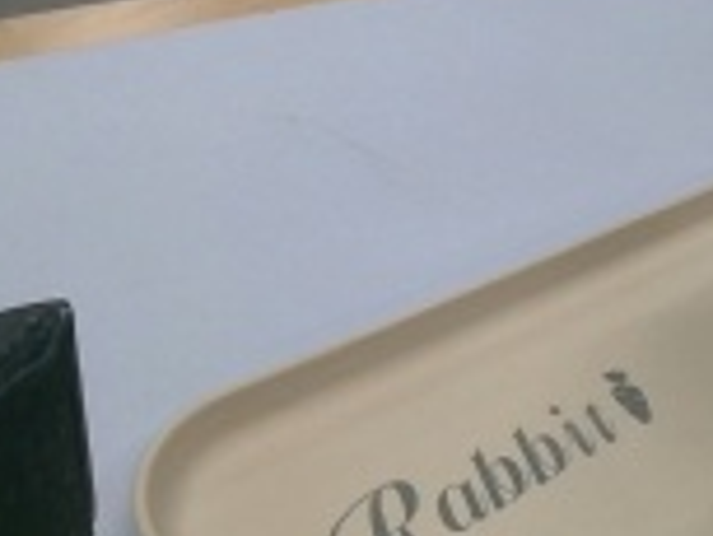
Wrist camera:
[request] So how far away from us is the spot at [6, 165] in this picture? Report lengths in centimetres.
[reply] 34.0
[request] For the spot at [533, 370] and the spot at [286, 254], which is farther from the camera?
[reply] spot at [286, 254]
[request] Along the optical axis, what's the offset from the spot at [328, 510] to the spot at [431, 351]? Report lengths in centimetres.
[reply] 4.3
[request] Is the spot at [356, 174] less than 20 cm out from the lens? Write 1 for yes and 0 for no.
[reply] 0
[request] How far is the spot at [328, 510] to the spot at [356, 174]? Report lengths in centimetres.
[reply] 15.3
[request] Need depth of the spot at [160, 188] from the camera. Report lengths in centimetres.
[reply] 33.2
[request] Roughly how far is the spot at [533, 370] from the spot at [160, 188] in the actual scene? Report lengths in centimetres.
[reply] 14.0
